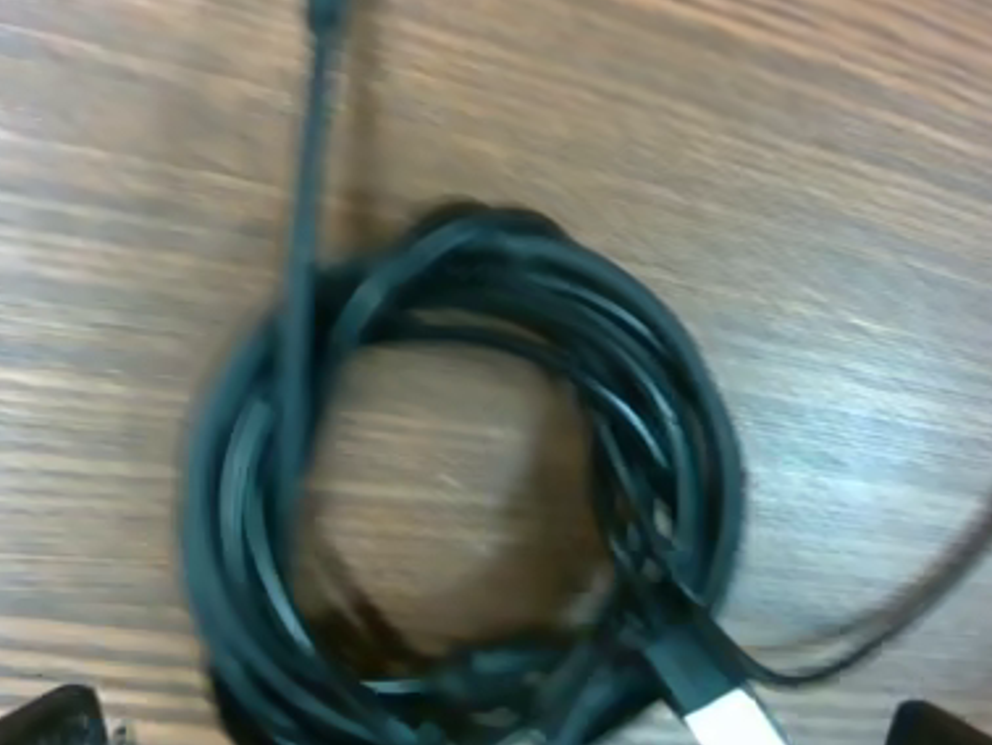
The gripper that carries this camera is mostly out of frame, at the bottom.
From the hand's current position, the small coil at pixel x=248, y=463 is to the left.
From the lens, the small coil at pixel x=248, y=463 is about 13.2 centimetres away.
